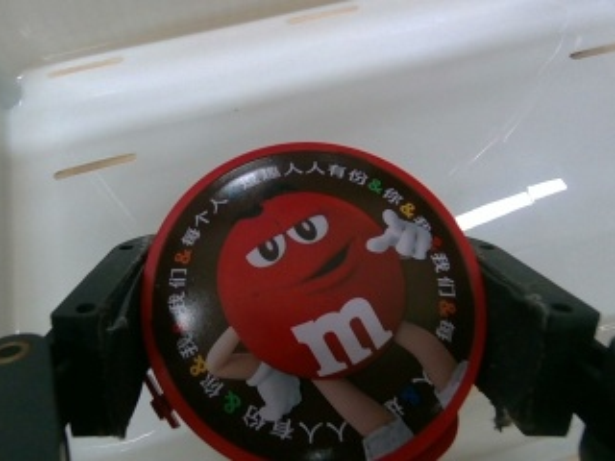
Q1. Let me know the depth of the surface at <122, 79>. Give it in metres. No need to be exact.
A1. 0.18 m.

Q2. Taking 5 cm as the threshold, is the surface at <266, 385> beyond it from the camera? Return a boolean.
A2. True

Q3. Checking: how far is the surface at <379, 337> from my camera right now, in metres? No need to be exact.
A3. 0.08 m.

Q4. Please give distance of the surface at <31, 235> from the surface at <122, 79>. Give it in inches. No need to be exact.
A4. 3 in.

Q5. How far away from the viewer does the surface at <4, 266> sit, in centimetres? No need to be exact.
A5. 14 cm.

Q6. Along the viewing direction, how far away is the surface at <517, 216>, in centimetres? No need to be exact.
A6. 17 cm.

